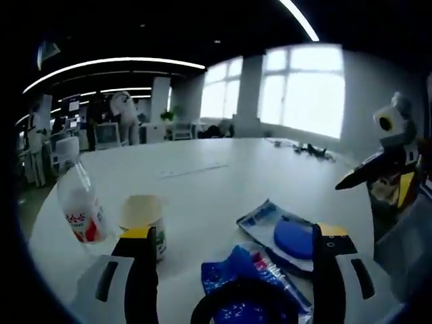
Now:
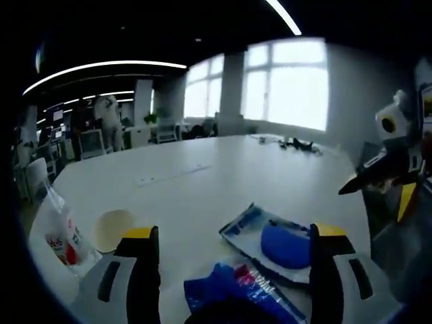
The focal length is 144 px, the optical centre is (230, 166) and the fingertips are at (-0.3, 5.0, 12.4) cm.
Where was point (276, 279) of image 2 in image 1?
[286, 268]
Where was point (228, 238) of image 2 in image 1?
[245, 228]
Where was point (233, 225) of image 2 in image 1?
[250, 217]
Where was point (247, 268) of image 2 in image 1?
[260, 256]
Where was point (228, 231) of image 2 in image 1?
[244, 222]
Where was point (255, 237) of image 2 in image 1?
[269, 229]
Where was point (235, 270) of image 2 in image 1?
[251, 255]
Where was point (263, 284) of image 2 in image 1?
[274, 271]
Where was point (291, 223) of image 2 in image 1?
[303, 219]
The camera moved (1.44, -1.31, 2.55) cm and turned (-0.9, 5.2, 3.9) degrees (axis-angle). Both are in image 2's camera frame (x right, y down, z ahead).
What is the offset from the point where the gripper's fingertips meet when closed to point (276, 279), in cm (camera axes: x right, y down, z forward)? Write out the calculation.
Match in image 1: (286, 268)
Lens distortion: too large to triangulate
Depth by eye ≈ 13.7 cm
Right of the camera ≈ 6.0 cm
Down from the camera ≈ 14.9 cm
From the fingertips = (right, down, depth) - fingertips = (6.0, 14.9, 13.7) - (-0.3, 5.0, 12.4) = (6.3, 9.9, 1.3) cm
Is that point where the fingertips would close? no
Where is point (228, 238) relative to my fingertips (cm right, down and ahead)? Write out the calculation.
Match in image 1: (245, 228)
Lens distortion: too large to triangulate
Depth by eye ≈ 21.1 cm
Right of the camera ≈ -0.3 cm
Down from the camera ≈ 11.7 cm
From the fingertips = (right, down, depth) - fingertips = (-0.3, 11.7, 21.1) - (-0.3, 5.0, 12.4) = (0.0, 6.7, 8.7) cm
Is that point where the fingertips would close? no
